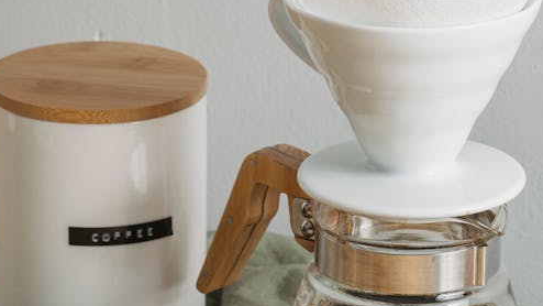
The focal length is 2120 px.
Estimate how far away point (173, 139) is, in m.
1.043
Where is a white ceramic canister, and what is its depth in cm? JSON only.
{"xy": [98, 198], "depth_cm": 102.5}
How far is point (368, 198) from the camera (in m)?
0.904
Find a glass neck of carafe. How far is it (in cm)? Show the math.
Position in the image: (407, 251)
Edge pixels: (316, 249), (498, 257)
Size in pixels = sqrt((498 - 316)^2 + (257 - 249)^2) = 182 px
True size ≈ 8.0 cm
Depth = focal length * true size / size in pixels = 2120 * 8.0 / 182 = 93.2 cm
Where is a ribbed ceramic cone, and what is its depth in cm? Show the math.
Position in the image: (408, 79)
Edge pixels: (277, 32), (495, 89)
Size in pixels = sqrt((495 - 277)^2 + (89 - 32)^2) = 225 px
True size ≈ 9.5 cm
Depth = focal length * true size / size in pixels = 2120 * 9.5 / 225 = 89.5 cm
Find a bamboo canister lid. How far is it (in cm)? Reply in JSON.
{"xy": [97, 82], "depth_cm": 106.0}
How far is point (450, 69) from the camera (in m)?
0.883
